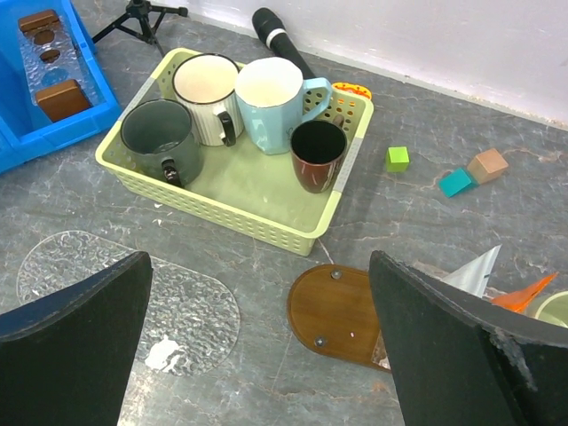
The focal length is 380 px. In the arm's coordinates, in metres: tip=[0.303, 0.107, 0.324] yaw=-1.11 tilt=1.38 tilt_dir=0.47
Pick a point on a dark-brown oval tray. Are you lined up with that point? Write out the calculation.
Dark-brown oval tray: pixel (333, 311)
Spot straight below the gripper: (276, 361)
Gap right in the image ≈ 0.064 m
Gap up in the image ≈ 0.048 m
Image right, in the arm's axes = (cos(yaw), sin(yaw)) = (cos(-1.11), sin(-1.11)) = (0.445, -0.896)
Image up, in the arm's axes = (-sin(yaw), cos(yaw)) = (0.896, 0.445)
Move = gap right × image right + gap up × image up = 0.064 × (0.445, -0.896) + 0.048 × (0.896, 0.445) = (0.071, -0.036) m
Target = tip + move = (0.303, 0.107) + (0.071, -0.036) = (0.374, 0.071) m
Distance to move = √(0.071² + (-0.036)²) = 0.080 m
Lined up (within 0.02 m)? 0.080 ≥ 0.02, so no
